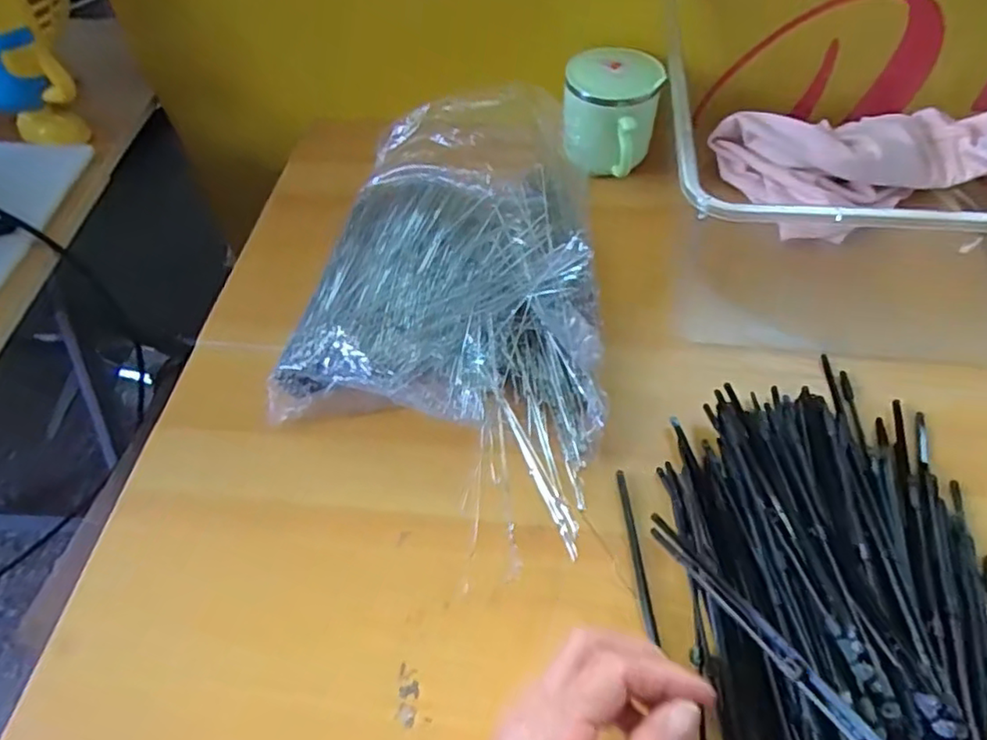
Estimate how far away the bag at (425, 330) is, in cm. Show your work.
Edges: (559, 105), (559, 531)
Real size ≈ 29.1 cm
Size in the image = 531 - 105 = 426 px
Focal length ≈ 620 px
Depth = focal length · real size / size in the image = 620 · 29.1 / 426 = 42.4 cm
